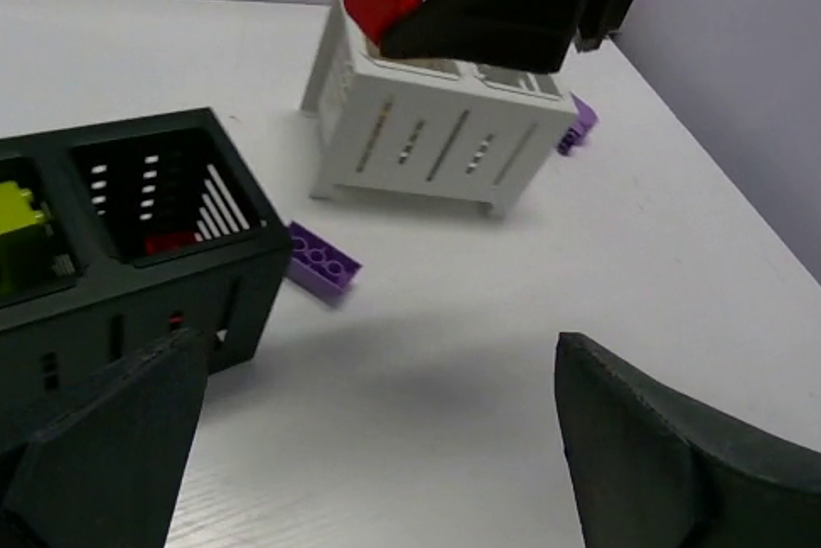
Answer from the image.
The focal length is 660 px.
Would pulling the black container at (130, 231) to the left bring it closer to the centre of the photo?
Answer:
no
Suppose someone pokes the black container at (130, 231) so it slides left in the picture; does it go away from the centre or toward the centre of the frame?
Answer:
away from the centre
